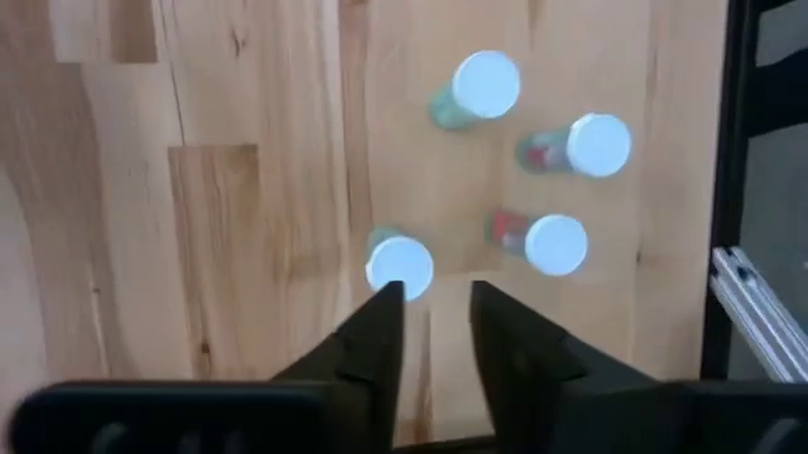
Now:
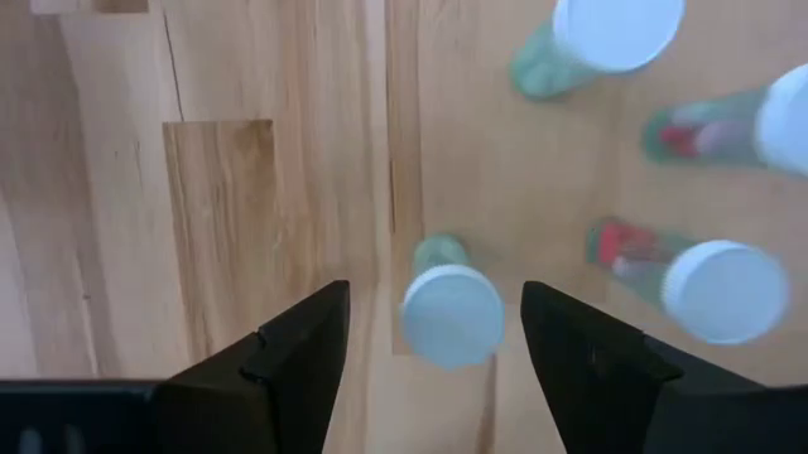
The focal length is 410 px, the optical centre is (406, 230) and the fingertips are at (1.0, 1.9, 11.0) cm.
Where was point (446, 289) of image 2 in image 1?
[395, 251]
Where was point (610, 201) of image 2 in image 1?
[497, 195]
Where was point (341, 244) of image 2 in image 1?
[312, 236]
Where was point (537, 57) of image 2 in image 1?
[445, 101]
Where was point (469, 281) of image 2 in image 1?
[410, 244]
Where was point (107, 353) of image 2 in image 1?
[114, 336]
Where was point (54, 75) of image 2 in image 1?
[74, 110]
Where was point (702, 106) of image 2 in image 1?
[546, 136]
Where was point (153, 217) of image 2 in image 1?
[158, 221]
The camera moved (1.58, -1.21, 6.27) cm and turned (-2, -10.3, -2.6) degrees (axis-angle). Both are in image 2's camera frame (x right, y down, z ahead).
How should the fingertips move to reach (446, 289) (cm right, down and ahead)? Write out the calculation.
Match in image 1: (395, 251)
Lens distortion: small
With the camera's turn undone = (395, 251) rotated by (2, 10.3, 2.6) degrees = (469, 238)
Parallax in y = 238 − 289 = -51 px
Pixels from centre = 238 − 230 = 8 px
Depth = (focal length × move down − pixels from centre × move ahead) / parallax = (410 × (-1.21) − 8 × 6.27) / (-51) = (-496.1 − 50.16) / (-51) = -546.26 / (-51) = 10.7 cm
Right of the camera = (x − centre x) × depth / focal length = (446 − 406) × 10.7 / 410 = 1.0 cm
Down from the camera = (y − centre y) × depth / focal length = (289 − 230) × 10.7 / 410 = 1.5 cm
Offset = (right, down, depth) − fingertips = (1.0, 1.5, 10.7) − (1.0, 1.9, 11.0) = (0.0, -0.4, -0.3) cm
Between the fingers? yes
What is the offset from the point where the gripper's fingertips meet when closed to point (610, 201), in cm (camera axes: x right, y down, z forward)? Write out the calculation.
Match in image 1: (497, 195)
Lens distortion: small
With the camera's turn undone = (497, 195) rotated by (2, 10.3, 2.6) degrees = (581, 184)
Parallax in x = 581 − 610 = -29 px
Pixels from centre = 581 − 406 = 175 px
Depth = (focal length × move right − pixels from centre × move ahead) / parallax = (410 × 1.58 − 175 × 6.27) / (-29) = (647.8 − 1097.25) / (-29) = -449.45 / (-29) = 15.5 cm
Right of the camera = (x − centre x) × depth / focal length = (610 − 406) × 15.5 / 410 = 7.7 cm
Down from the camera = (y − centre y) × depth / focal length = (201 − 230) × 15.5 / 410 = -1.1 cm
Offset = (right, down, depth) − fingertips = (7.7, -1.1, 15.5) − (1.0, 1.9, 11.0) = (6.7, -3.0, 4.5) cm
Between the fingers? no
